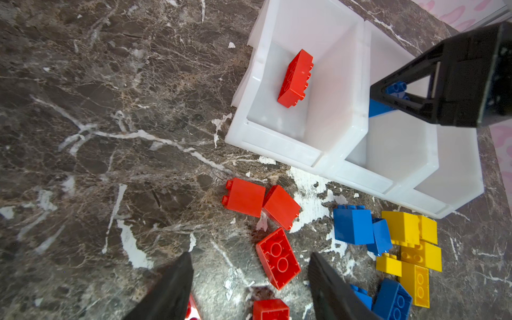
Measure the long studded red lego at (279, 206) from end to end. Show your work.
Physical size ≈ 4.2 cm
Edge pixels: (267, 194), (293, 219)
Size in the image = √((293 - 267)² + (219 - 194)²) = 36 px
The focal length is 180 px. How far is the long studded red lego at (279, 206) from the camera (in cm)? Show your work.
Distance from the camera = focal length · physical size / size in the image = 180 · 4.2 / 36 = 21.0 cm
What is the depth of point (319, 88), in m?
0.25
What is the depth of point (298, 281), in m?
0.21
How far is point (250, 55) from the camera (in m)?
0.25
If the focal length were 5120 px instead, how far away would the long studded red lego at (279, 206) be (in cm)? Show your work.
Distance from the camera = focal length · physical size / size in the image = 5120 · 4.2 / 36 = 597.3 cm
